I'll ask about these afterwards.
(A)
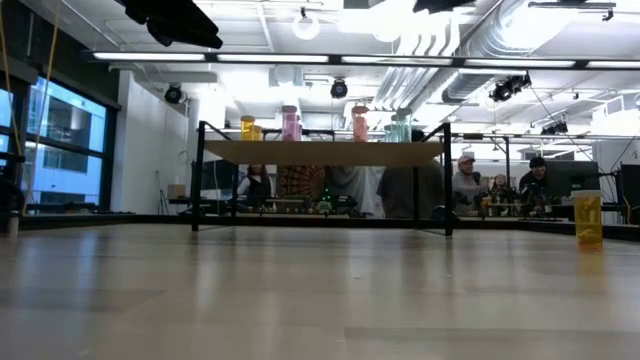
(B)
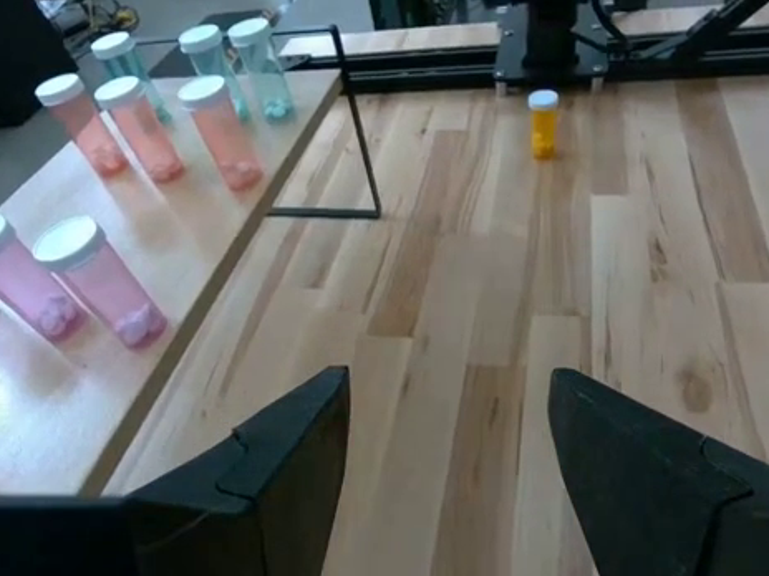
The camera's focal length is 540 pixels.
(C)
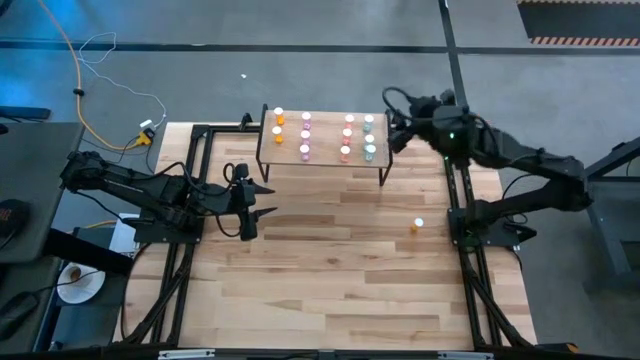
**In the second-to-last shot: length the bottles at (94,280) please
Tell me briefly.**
Roughly 6.3 cm.

